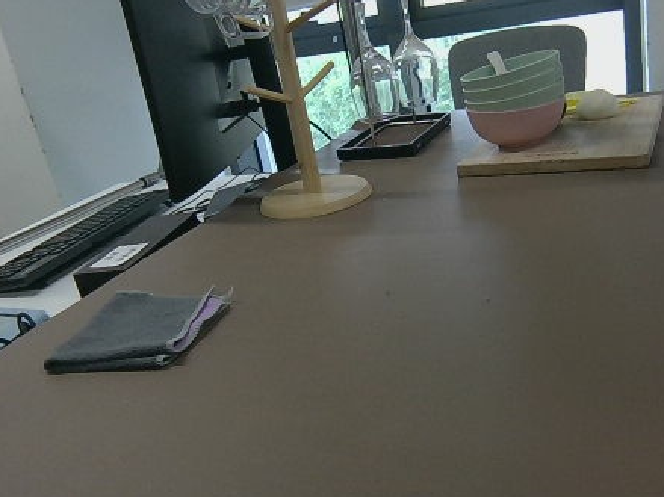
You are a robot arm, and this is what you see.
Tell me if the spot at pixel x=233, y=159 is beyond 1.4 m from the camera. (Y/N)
N
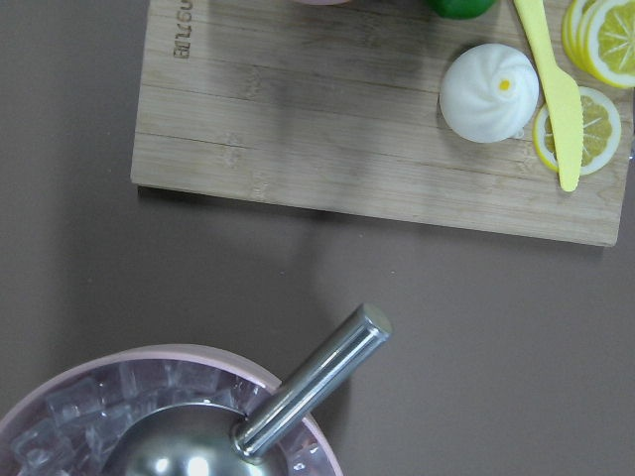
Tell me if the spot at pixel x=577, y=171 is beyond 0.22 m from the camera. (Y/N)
Y
